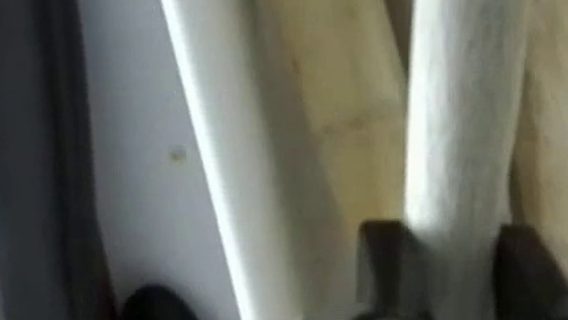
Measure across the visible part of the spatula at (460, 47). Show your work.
Real span ~ 1.8 cm
Edges: (410, 43), (525, 53)
Apparent span = sqrt((525 - 410)**2 + (53 - 43)**2) = 115 px
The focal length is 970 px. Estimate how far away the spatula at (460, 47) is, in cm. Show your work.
Distance = focal length * real span / apparent span = 970 * 1.8 / 115 = 15.2 cm
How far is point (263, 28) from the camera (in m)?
0.218
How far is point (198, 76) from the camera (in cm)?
20.1
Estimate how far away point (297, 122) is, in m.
0.223
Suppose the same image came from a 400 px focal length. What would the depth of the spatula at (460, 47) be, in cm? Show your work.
Distance = focal length * real span / apparent span = 400 * 1.8 / 115 = 6.3 cm
